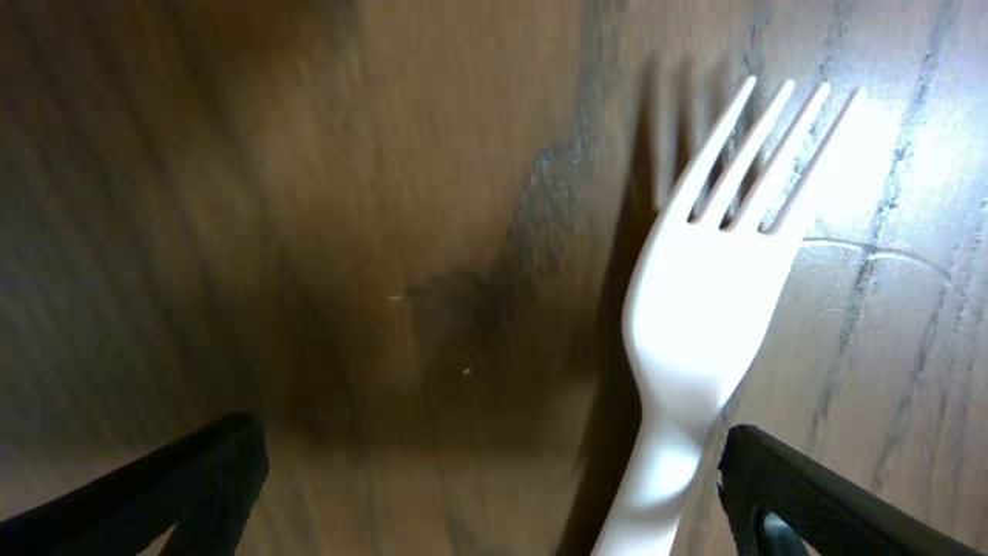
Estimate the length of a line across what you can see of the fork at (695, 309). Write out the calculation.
Physical size ≈ 2.6 cm
Edge pixels: (630, 283), (763, 337)
Size in the image = √((763 − 630)² + (337 − 283)²) = 144 px
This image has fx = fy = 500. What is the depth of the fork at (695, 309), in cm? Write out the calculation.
Depth = focal length × physical size / size in the image = 500 × 2.6 / 144 = 9.0 cm
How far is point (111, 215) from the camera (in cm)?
8.5
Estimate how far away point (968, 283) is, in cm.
8.6
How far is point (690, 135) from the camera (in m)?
0.078
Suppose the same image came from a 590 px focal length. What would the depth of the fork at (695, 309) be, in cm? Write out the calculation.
Depth = focal length × physical size / size in the image = 590 × 2.6 / 144 = 10.7 cm
